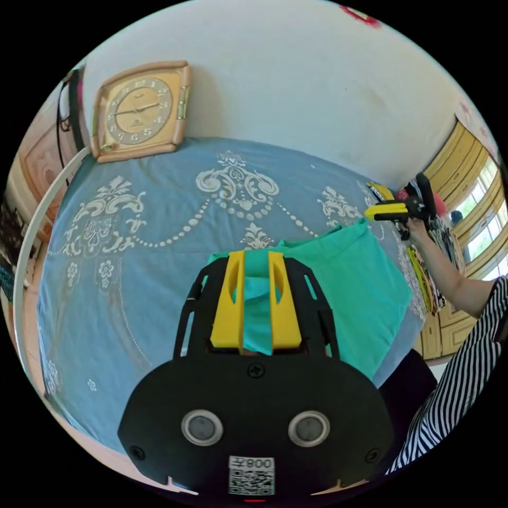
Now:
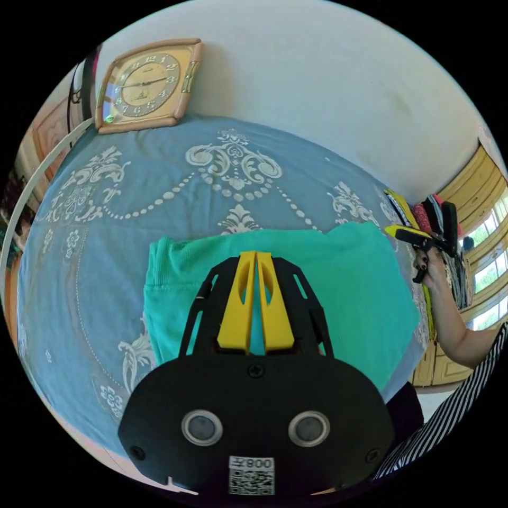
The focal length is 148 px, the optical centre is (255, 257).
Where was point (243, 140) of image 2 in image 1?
[240, 161]
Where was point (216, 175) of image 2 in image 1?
[227, 200]
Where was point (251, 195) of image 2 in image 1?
[259, 214]
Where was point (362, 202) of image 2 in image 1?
[347, 201]
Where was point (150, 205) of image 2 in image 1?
[180, 232]
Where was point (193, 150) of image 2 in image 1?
[201, 176]
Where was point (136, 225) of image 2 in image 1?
[172, 250]
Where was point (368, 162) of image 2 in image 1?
[349, 160]
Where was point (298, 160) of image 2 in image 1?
[289, 173]
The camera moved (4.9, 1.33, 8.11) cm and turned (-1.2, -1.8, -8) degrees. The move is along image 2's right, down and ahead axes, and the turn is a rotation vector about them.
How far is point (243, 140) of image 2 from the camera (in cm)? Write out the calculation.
In image 1: (240, 161)
Lens distortion: too large to triangulate
Depth ≈ 39.6 cm
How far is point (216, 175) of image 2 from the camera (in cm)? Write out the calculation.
In image 1: (227, 200)
Lens distortion: too large to triangulate
Depth ≈ 30.1 cm
